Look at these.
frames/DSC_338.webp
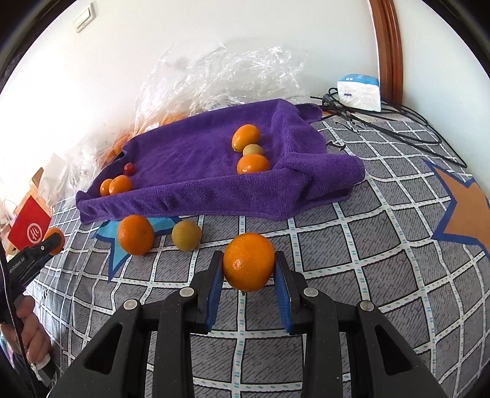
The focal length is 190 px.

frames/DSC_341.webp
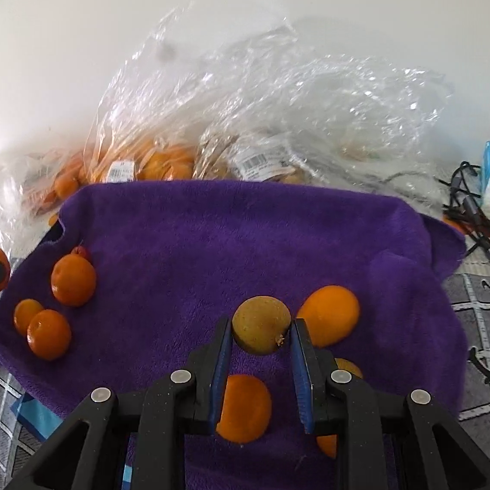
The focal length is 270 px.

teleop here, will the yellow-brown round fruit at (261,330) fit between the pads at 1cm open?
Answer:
No
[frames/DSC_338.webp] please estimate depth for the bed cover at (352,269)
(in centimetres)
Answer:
I'd estimate 11.3cm.
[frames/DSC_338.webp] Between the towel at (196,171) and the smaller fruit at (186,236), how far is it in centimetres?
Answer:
Looks like 11.1cm.
